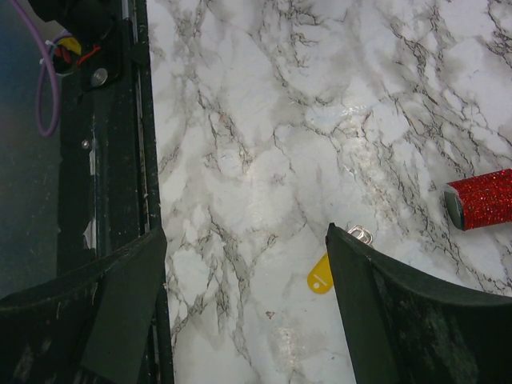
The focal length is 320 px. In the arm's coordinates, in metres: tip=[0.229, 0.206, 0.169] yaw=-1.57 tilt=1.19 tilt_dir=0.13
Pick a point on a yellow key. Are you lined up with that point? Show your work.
Yellow key: pixel (321, 282)
Where the gripper would land if it went straight down: (303, 262)
Gap right in the picture ≈ 0.015 m
Gap up in the picture ≈ -0.018 m
Picture right, in the arm's axes = (cos(yaw), sin(yaw)) = (cos(-1.57), sin(-1.57)) = (0.001, -1.000)
Picture up, in the arm's axes = (-sin(yaw), cos(yaw)) = (1.000, 0.001)
Move = gap right × picture right + gap up × picture up = 0.015 × (0.001, -1.000) + (-0.018) × (1.000, 0.001) = (-0.018, -0.015) m
Target = tip + move = (0.229, 0.206) + (-0.018, -0.015) = (0.211, 0.191) m
Length of the move = √((-0.018)² + (-0.015)²) = 0.023 m
Lined up (within 0.02 m)? 0.023 ≥ 0.02, so no
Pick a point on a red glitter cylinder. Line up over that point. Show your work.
Red glitter cylinder: pixel (478, 200)
Where the gripper would land if it went straight down: (303, 262)
Gap right in the picture ≈ 0.138 m
Gap up in the picture ≈ 0.036 m
Picture right, in the arm's axes = (cos(yaw), sin(yaw)) = (cos(-1.57), sin(-1.57)) = (0.001, -1.000)
Picture up, in the arm's axes = (-sin(yaw), cos(yaw)) = (1.000, 0.001)
Move = gap right × picture right + gap up × picture up = 0.138 × (0.001, -1.000) + 0.036 × (1.000, 0.001) = (0.036, -0.138) m
Target = tip + move = (0.229, 0.206) + (0.036, -0.138) = (0.265, 0.068) m
Length of the move = √(0.036² + (-0.138)²) = 0.143 m
Already lined up (within 0.02 m)? 0.143 ≥ 0.02, so no
